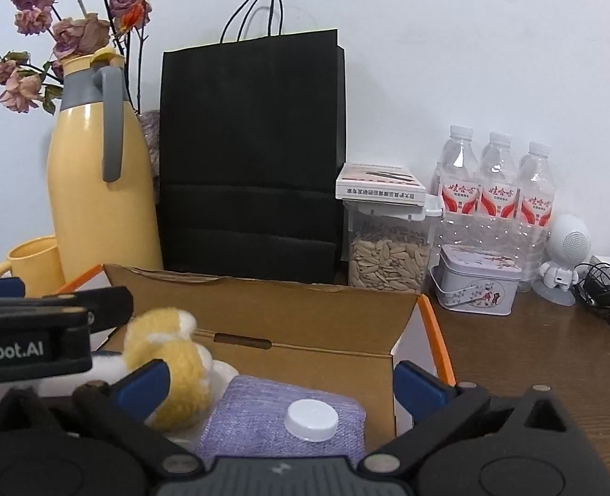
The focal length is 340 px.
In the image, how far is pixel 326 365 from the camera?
0.298 m

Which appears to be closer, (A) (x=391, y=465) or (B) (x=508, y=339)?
(A) (x=391, y=465)

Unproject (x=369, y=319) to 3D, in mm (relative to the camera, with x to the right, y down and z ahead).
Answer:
(58, 63, 297)

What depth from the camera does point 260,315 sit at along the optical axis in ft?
1.029

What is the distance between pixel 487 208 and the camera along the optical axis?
432 millimetres

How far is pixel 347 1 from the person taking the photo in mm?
423

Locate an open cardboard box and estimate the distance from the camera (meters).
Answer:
(310,318), 0.306 meters

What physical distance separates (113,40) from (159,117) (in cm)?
14.4

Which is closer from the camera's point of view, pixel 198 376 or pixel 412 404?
pixel 412 404

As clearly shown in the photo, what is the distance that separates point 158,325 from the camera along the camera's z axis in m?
0.221

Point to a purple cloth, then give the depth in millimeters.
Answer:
(263, 414), 182 millimeters

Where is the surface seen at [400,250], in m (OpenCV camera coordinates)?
(0.114, 0.002, 0.398)

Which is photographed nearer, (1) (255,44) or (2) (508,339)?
(2) (508,339)

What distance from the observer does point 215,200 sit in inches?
17.75

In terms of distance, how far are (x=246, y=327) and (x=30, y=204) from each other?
0.773m

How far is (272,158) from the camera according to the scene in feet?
1.368

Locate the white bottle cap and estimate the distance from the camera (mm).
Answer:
(312, 418), 170 mm

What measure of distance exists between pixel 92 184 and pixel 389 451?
1.236 ft

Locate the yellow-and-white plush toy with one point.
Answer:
(171, 355)

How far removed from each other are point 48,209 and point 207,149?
0.549m

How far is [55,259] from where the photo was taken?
1.214ft
